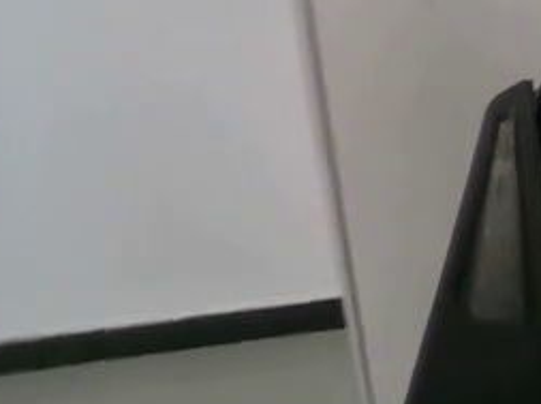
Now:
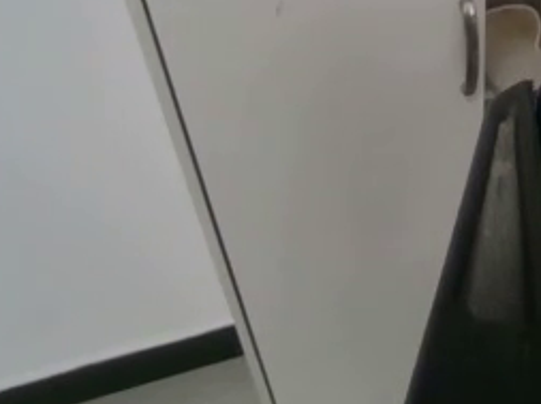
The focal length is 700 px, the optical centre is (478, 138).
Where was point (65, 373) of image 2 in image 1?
[178, 319]
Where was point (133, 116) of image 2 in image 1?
[270, 88]
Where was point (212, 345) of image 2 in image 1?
[318, 314]
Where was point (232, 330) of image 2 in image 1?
[338, 302]
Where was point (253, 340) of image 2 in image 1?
[357, 315]
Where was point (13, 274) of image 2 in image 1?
[146, 222]
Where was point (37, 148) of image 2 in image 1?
[181, 108]
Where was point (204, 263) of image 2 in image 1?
[315, 236]
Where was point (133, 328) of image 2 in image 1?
[243, 287]
